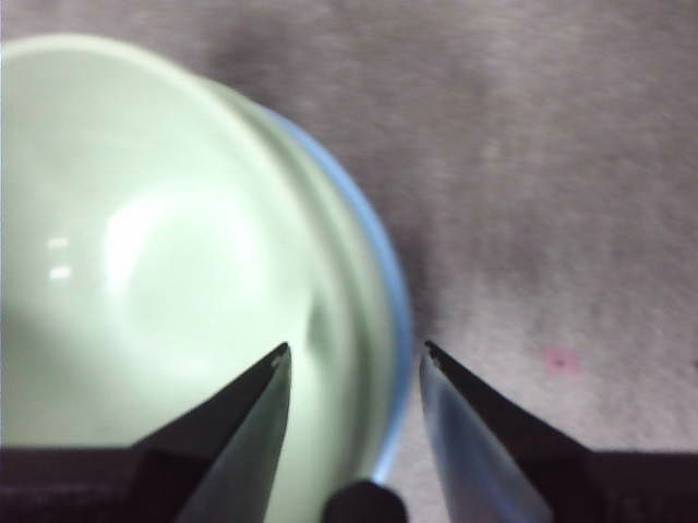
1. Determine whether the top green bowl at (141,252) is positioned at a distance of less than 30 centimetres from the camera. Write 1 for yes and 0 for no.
1
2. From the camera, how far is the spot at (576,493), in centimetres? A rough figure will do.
5 centimetres
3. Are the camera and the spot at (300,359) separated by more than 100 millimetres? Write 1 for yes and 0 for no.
1
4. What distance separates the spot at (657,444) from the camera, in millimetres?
148 millimetres
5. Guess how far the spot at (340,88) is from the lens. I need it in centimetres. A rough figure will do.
18 centimetres
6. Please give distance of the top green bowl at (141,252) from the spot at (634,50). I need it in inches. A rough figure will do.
7 inches
